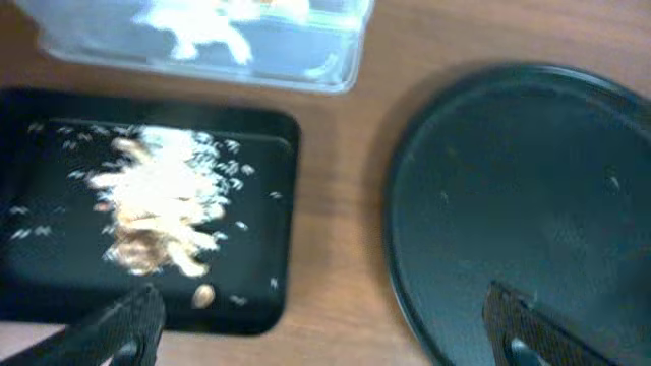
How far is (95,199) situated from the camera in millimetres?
299

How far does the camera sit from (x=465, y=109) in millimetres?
357

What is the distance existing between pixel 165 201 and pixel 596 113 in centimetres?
46.4

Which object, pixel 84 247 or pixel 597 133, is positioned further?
pixel 597 133

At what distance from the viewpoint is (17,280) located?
27.5 centimetres

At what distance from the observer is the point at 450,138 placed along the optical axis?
34.6 centimetres

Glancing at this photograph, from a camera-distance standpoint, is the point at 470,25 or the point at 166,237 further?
the point at 470,25

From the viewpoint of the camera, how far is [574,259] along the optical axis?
12.49 inches

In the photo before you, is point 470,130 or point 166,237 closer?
point 166,237

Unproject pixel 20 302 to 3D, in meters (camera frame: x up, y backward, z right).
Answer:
(-0.097, -0.270, -0.253)

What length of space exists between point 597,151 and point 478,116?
0.135 m

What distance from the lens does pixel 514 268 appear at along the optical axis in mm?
310

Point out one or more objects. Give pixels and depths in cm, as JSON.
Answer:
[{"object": "shallow black tray", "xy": [259, 153], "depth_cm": 32.6}]

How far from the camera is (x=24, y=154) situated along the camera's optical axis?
30.7 centimetres

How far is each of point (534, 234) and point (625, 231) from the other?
97 mm

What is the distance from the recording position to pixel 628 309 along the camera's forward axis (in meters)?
0.306

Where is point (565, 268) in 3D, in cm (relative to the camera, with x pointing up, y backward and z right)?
(-8.0, -31.4, 22.8)

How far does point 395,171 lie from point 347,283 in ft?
0.382
